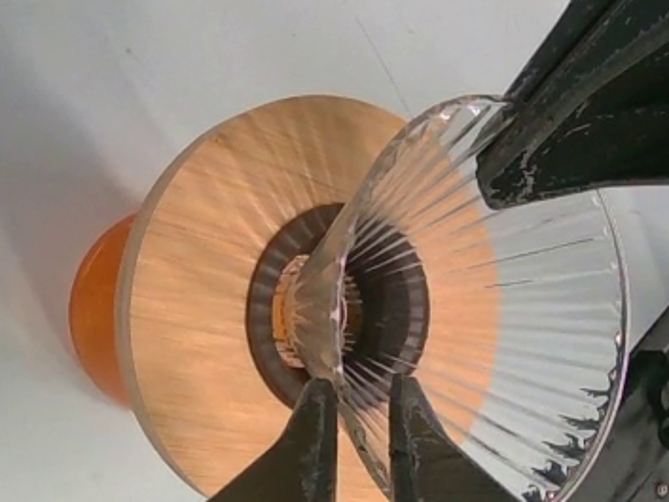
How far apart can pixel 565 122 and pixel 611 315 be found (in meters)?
0.072

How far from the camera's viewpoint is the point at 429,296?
8.62 inches

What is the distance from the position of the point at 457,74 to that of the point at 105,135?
0.671ft

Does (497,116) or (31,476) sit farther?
(31,476)

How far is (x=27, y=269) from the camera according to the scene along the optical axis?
294 mm

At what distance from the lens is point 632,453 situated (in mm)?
498

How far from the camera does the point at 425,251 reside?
21.5 centimetres

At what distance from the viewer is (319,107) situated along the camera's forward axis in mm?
202

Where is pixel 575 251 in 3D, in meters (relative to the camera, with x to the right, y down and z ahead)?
(0.069, 0.000, 0.208)

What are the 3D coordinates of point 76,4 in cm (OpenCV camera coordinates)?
(-10.3, -9.8, 30.9)

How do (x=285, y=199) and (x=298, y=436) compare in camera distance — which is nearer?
(x=298, y=436)

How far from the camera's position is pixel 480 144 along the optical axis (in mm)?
177

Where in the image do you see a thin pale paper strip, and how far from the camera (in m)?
[319,290], 0.174 m

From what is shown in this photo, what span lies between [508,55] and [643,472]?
0.303 metres

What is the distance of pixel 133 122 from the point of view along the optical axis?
319 mm

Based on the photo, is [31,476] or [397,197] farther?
[31,476]

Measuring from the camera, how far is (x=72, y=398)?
300mm

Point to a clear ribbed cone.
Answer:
(524, 319)

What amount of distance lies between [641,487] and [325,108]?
1.390ft
